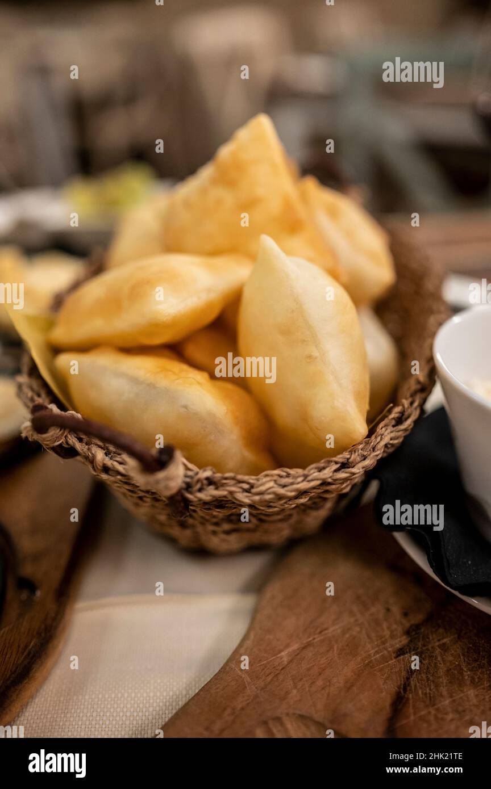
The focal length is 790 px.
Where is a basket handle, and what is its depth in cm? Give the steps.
Position in the image: (127, 444)
Opposite edges: (32, 406), (187, 504)
Size in the image = √((187 - 32)² + (504 - 406)²) = 183 px
Physical size ≈ 8.5 cm
Distance = focal length · physical size / size in the image = 790 · 8.5 / 183 = 36.7 cm
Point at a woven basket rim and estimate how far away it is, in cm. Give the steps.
Position in the image: (273, 477)
Opposite edges: (30, 436), (415, 420)
Size in the image = √((415 - 30)² + (436 - 420)²) = 385 px
Physical size ≈ 19.4 cm
Distance = focal length · physical size / size in the image = 790 · 19.4 / 385 = 39.8 cm
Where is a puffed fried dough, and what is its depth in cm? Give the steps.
Position in the image: (304, 356)
Opposite edges: (270, 238), (327, 456)
Size in the image = √((327 - 270)² + (456 - 238)²) = 225 px
Physical size ≈ 12.1 cm
Distance = focal length · physical size / size in the image = 790 · 12.1 / 225 = 42.5 cm
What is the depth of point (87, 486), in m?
0.520
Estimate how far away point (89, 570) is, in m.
0.472
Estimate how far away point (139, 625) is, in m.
0.434
